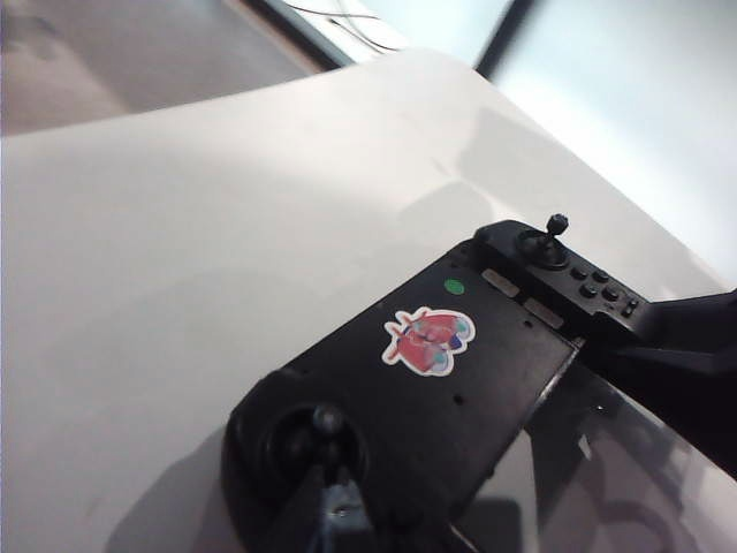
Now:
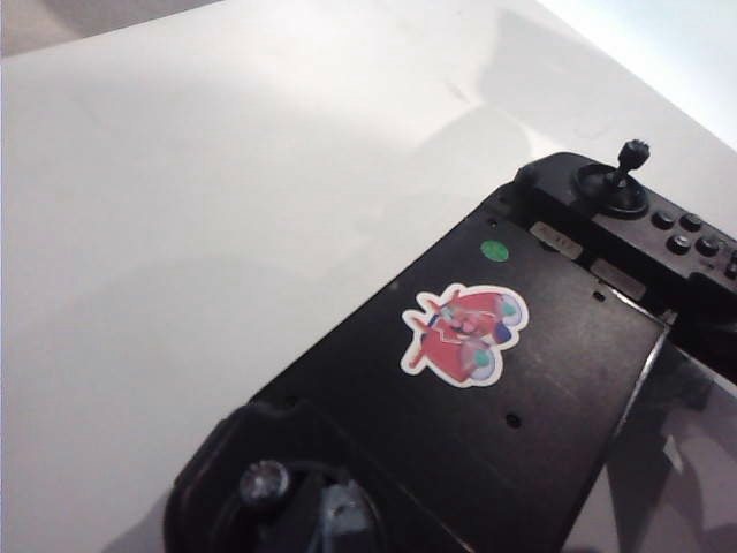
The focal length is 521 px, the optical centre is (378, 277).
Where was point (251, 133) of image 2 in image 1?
[281, 188]
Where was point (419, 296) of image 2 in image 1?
[397, 313]
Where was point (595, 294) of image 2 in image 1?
[526, 322]
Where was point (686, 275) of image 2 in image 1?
[592, 313]
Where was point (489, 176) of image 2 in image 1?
[456, 233]
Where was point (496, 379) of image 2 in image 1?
[449, 372]
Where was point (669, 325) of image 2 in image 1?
[578, 348]
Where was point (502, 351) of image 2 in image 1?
[454, 355]
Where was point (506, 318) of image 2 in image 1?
[458, 333]
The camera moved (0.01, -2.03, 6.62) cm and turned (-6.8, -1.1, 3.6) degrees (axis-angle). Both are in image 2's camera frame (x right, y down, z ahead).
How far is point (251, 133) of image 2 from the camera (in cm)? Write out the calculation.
Match in image 1: (281, 188)
Lens distortion: small
Without the rotation = (281, 188) rotated by (6.8, 1.1, -3.6) degrees = (281, 129)
Shift in x = 281 - 251 = 30 px
Pixels from centre = 281 - 378 = -97 px
Depth = (focal length * move right - pixels from centre * move ahead) / shift = (521 * 0.01 - (-97) * 6.62) / 30 = (5.21 - (-642.14)) / 30 = 647.35 / 30 = 21.6 cm
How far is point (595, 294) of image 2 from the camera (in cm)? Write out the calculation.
Match in image 1: (526, 322)
Lens distortion: small
Without the rotation = (526, 322) rotated by (6.8, 1.1, -3.6) degrees = (537, 250)
Shift in x = 537 - 595 = -58 px
Pixels from centre = 537 - 378 = 159 px
Depth = (focal length * move right - pixels from centre * move ahead) / shift = (521 * 0.01 - 159 * 6.62) / (-58) = (5.21 - 1052.58) / (-58) = -1047.37 / (-58) = 18.1 cm
